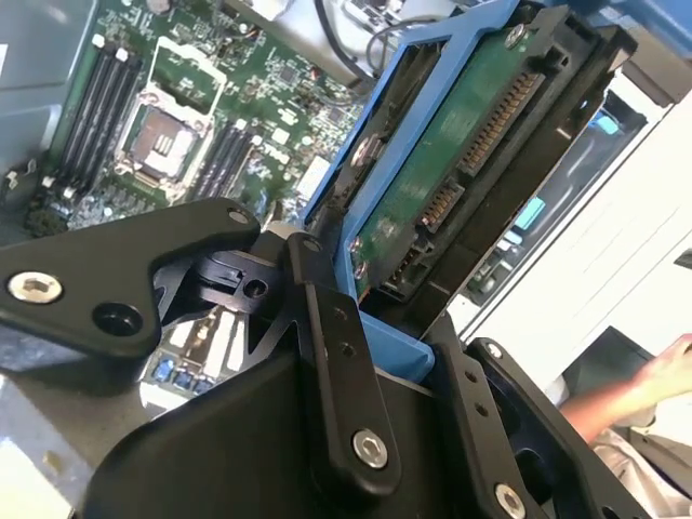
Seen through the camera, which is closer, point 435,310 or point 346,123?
point 435,310

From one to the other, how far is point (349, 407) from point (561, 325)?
2.106 feet

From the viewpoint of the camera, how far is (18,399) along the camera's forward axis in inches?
2.37

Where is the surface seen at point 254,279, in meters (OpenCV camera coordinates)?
(-0.024, 0.006, 0.113)

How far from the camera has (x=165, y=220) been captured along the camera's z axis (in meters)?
0.094

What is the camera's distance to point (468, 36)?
0.125 m

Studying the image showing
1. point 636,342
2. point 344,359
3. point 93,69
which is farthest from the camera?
point 636,342

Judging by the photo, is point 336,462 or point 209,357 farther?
point 209,357

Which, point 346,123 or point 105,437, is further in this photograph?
point 346,123

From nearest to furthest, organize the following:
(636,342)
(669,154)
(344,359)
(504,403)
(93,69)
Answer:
(344,359) < (504,403) < (93,69) < (669,154) < (636,342)

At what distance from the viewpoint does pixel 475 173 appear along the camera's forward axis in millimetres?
109

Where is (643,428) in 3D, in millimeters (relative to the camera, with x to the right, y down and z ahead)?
(815, 465, 1151)

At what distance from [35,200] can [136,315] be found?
47.6 centimetres

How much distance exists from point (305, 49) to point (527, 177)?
37.2cm

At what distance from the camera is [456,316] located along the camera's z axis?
37.2 cm

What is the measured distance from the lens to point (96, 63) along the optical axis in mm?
398

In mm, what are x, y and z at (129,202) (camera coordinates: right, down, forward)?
(-230, -59, 456)

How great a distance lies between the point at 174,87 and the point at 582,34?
40.1 cm

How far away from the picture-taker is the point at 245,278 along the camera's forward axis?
112 mm

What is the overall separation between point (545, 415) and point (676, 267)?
31.82 inches

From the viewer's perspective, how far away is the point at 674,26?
95 millimetres

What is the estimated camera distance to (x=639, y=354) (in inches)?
34.10

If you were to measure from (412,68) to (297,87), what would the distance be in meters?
0.281
